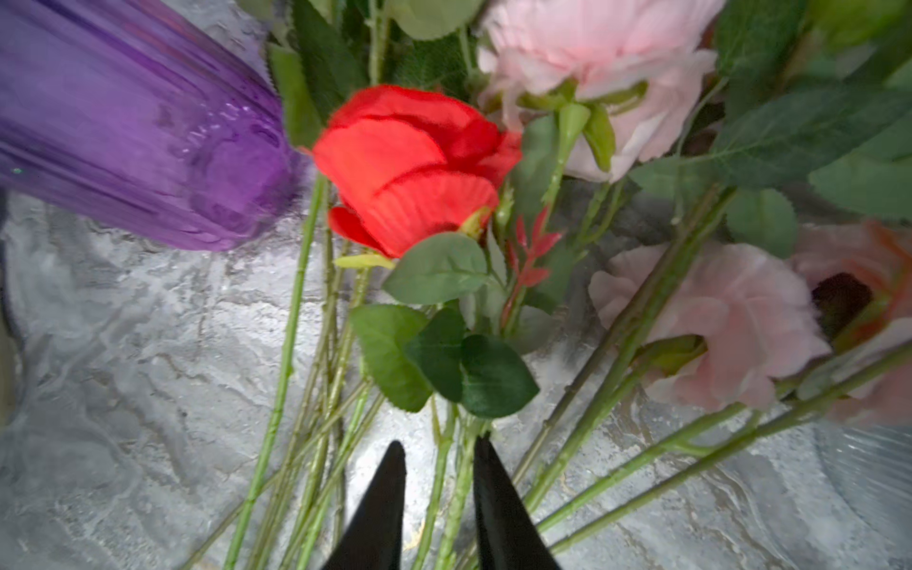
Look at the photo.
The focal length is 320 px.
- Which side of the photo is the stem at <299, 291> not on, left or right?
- Right
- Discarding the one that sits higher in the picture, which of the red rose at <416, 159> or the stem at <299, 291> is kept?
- The stem
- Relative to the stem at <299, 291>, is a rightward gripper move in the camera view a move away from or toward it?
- Away from
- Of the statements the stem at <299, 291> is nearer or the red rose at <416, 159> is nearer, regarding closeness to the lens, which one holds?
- The red rose is nearer
